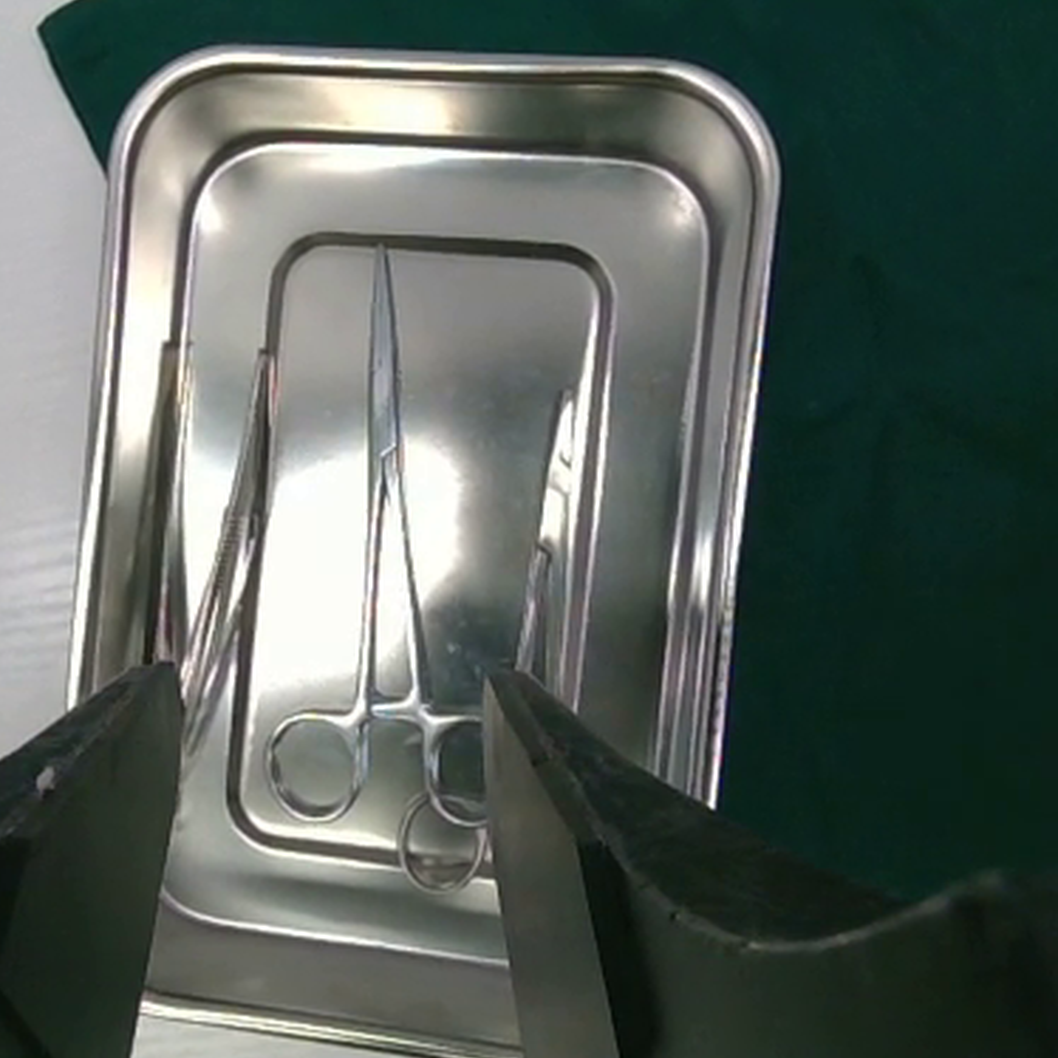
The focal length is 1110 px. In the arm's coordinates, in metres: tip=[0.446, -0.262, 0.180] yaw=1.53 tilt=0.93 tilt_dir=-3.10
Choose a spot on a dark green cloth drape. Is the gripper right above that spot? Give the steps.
Dark green cloth drape: at (1000, 657)
Going straight down, the gripper lands at: (420, 645)
Error right in the image ~ 0.152 m
Error up in the image ~ -0.005 m
Image right, in the arm's axes = (cos(yaw), sin(yaw)) = (cos(1.53), sin(1.53)) = (0.041, 0.999)
Image up, in the arm's axes = (-sin(yaw), cos(yaw)) = (-0.999, 0.041)
Move = error right * image right + error up * image up = 0.152 * (0.041, 0.999) + (-0.005) * (-0.999, 0.041) = (0.011, 0.152) m
New position = tip + move = (0.446, -0.262) + (0.011, 0.152) = (0.457, -0.110) m
Distance to move = sqrt(0.011**2 + 0.152**2) = 0.152 m
Lined up (within 0.02 m)? 0.152 >= 0.02, so no
